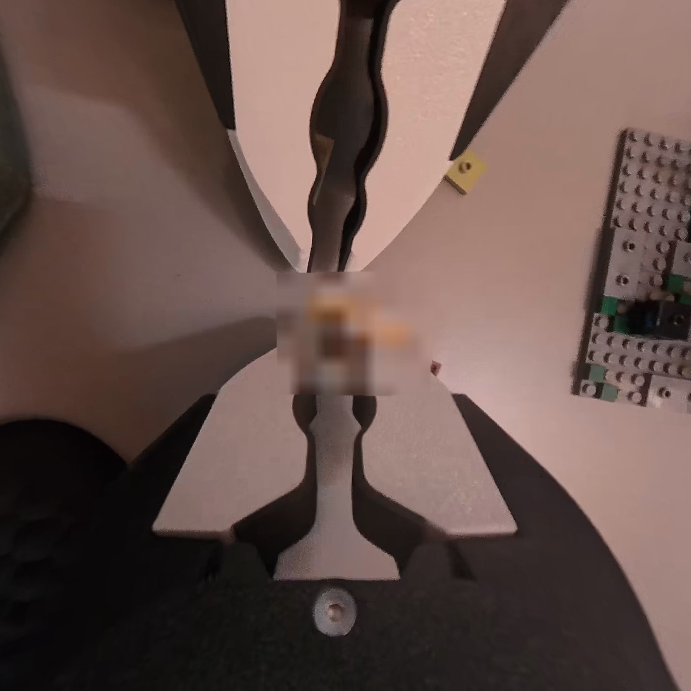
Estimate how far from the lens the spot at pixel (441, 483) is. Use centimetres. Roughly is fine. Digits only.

7

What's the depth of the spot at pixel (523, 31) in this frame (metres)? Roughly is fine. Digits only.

0.09

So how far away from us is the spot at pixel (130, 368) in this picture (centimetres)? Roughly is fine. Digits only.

15

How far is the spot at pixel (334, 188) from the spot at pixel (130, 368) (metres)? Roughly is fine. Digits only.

0.12

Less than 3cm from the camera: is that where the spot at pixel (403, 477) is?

No

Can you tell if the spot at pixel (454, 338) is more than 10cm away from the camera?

Yes

